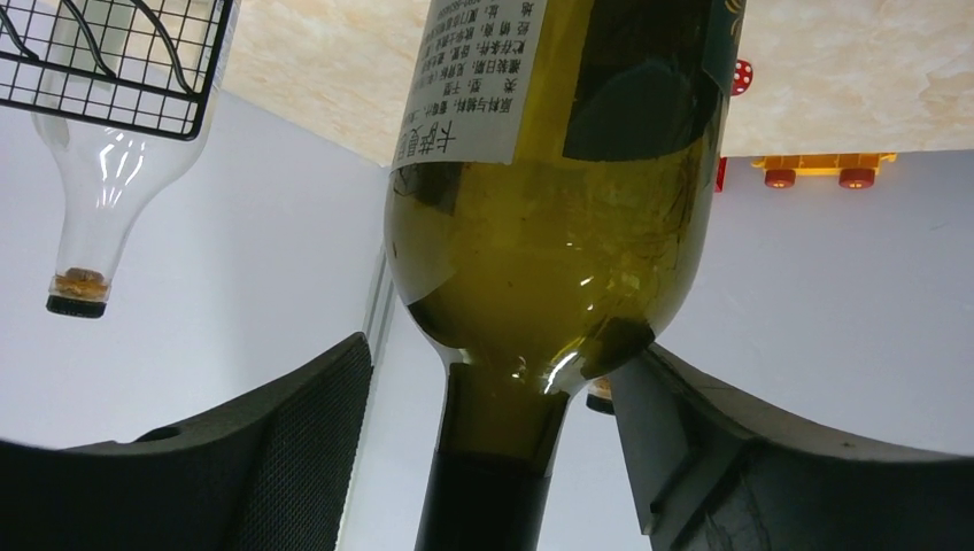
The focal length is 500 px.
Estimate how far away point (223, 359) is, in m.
0.637
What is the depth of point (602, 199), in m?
0.084
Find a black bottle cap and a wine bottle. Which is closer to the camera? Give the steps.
Black bottle cap: at (69, 307), depth ~ 29.9 cm
Wine bottle: at (556, 157), depth ~ 8.5 cm
Compare the depths: 8.5 < 29.9
Closer to the camera: wine bottle
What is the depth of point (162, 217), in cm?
56.7
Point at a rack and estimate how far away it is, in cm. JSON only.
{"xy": [113, 63], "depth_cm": 24.0}
